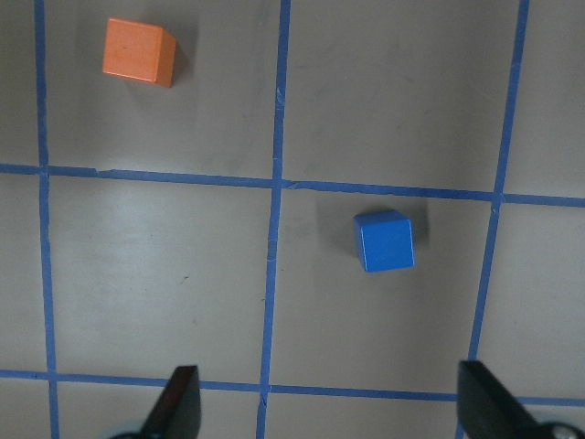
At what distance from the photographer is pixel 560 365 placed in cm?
49.1

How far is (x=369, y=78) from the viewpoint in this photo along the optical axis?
430 mm

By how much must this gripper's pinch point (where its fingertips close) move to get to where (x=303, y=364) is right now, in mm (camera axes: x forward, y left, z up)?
(326, 2, -108)

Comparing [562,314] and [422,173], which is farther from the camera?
[562,314]

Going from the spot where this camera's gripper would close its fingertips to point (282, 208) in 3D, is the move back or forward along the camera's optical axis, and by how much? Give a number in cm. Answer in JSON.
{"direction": "forward", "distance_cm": 29.3}

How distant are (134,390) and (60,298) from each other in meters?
0.135

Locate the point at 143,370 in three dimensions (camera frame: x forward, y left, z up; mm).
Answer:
(485, 173, -173)

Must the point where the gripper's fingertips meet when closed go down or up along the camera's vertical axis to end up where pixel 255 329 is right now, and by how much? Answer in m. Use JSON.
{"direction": "down", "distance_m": 0.066}

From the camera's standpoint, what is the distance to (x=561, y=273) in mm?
471

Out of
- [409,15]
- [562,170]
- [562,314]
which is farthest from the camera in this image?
[562,314]

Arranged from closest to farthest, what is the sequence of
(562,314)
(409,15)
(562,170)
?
(409,15) < (562,170) < (562,314)

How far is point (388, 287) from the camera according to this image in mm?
471

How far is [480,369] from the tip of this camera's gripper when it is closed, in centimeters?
5.4

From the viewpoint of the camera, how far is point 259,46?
0.423 metres

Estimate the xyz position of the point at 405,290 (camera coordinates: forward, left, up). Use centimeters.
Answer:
(47.2, -12.3, -7.9)

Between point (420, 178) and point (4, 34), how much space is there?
0.445 m

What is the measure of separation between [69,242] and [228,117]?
8.56 inches

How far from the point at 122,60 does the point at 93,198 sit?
0.495 ft

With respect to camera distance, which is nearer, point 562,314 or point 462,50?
point 462,50

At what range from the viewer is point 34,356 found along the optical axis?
480 millimetres

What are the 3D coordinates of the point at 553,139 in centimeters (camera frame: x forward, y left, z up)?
(44.4, -27.1, 8.4)

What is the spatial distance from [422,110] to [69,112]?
1.181ft

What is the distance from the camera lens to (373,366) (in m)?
0.488

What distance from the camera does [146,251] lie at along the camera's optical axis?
459 millimetres

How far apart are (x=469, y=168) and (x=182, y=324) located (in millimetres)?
355

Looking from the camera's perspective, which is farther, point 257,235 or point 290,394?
point 290,394

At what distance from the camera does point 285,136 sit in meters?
0.439
